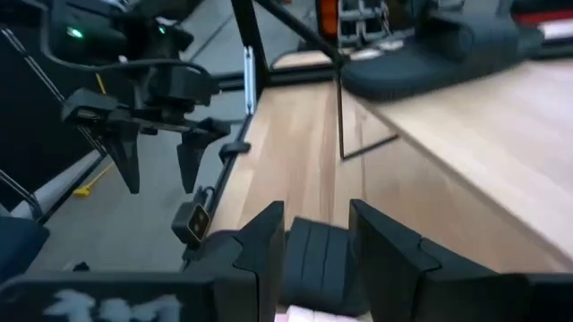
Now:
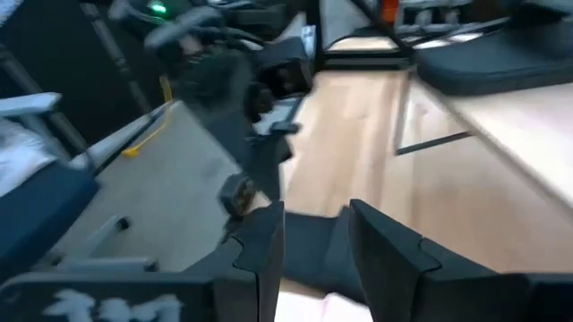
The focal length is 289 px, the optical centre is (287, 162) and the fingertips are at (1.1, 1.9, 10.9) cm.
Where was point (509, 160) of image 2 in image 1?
[430, 157]
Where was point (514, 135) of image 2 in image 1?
[434, 134]
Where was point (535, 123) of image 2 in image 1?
[447, 121]
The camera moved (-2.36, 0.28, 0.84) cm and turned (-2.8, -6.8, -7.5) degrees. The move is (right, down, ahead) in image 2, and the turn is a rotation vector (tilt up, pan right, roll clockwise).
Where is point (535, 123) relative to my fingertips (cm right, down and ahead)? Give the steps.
In image 1: (447, 121)
Lens distortion: small
Without the rotation = (447, 121) rotated by (2.8, 6.8, 7.5) degrees = (502, 128)
Parallax in x = 502 - 535 = -33 px
Pixels from centre = 502 - 287 = 215 px
Depth = (focal length * move right - pixels from centre * move ahead) / parallax = (289 * (-2.36) - 215 * 0.84) / (-33) = (-682.04 - 180.6) / (-33) = -862.64 / (-33) = 26.1 cm
Right of the camera ≈ 22.7 cm
Down from the camera ≈ -3.6 cm
From the fingertips = (right, down, depth) - fingertips = (22.7, -3.6, 26.1) - (1.1, 1.9, 10.9) = (21.6, -5.5, 15.2) cm
Between the fingers? no
